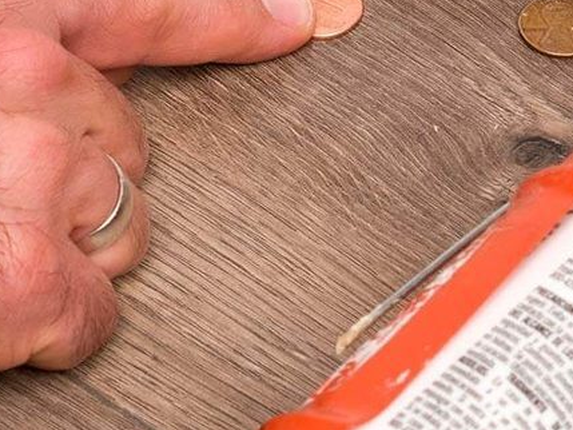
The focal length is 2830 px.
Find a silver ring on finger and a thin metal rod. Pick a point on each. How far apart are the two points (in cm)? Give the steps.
Silver ring on finger: at (114, 218), depth ≈ 58.2 cm
Thin metal rod: at (412, 285), depth ≈ 57.5 cm
Offset in the image plane ≈ 6.2 cm
Depth offset = 58.2 − 57.5 = 0.7 cm
Total distance = √(offset in the image plane² + depth offset²) = √(6.2² + 0.7²) = 6.2 cm
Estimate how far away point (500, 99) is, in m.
0.635
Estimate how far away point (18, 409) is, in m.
0.571
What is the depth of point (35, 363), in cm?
57.4
